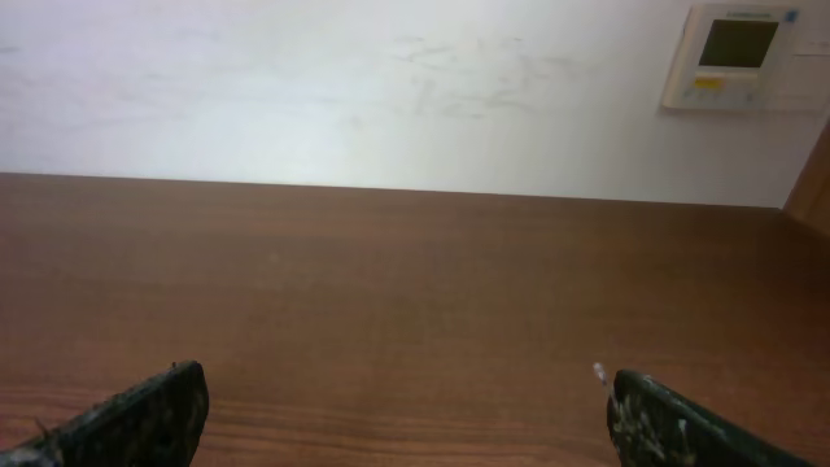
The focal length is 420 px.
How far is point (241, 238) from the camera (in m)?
0.482
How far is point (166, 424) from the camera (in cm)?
7.9
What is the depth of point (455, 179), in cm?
62.8
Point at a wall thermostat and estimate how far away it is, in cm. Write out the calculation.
Pixel: (743, 52)
Edges: (676, 55), (786, 59)
Span in pixels = sqrt((786 - 676)^2 + (59 - 55)^2) = 110 px
Real span ≈ 14.9 cm
Distance = focal length * real span / span in pixels = 420 * 14.9 / 110 = 56.9 cm
